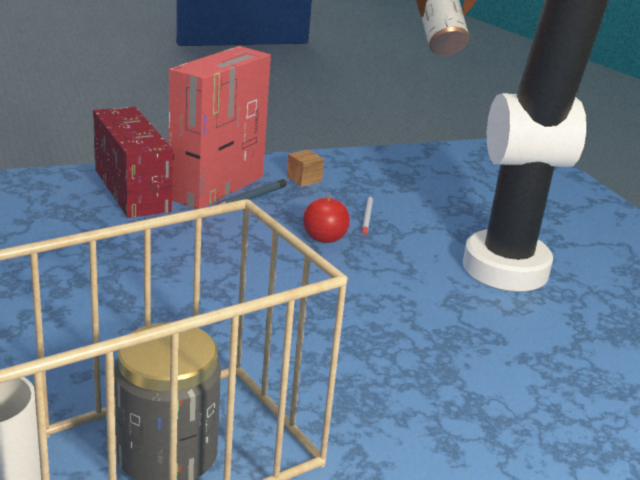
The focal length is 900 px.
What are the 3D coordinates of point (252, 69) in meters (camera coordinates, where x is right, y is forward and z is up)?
(-0.093, 1.231, 0.234)

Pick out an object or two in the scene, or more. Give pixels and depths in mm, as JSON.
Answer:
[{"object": "block", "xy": [305, 167], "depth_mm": 1315}, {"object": "marker", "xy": [257, 192], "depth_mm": 1274}]

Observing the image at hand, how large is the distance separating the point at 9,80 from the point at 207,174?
2783 millimetres

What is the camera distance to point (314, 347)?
965 mm

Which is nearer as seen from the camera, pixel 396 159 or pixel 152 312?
pixel 152 312

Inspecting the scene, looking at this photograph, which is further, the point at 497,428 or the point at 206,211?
the point at 497,428

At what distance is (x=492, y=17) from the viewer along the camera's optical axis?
206.13 inches

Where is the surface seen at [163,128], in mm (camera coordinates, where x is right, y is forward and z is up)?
(-589, 3380, 420)

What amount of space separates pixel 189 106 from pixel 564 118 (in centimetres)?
47.3

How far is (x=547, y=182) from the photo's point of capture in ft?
3.507

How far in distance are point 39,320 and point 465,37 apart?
0.927m

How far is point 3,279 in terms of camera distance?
1031 millimetres

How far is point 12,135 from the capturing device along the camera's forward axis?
3.197 m

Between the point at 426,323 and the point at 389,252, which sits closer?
the point at 426,323

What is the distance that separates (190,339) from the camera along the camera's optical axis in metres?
0.758

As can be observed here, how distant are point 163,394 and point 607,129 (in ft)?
11.231

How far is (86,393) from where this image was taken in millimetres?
864

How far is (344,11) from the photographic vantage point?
523.1cm
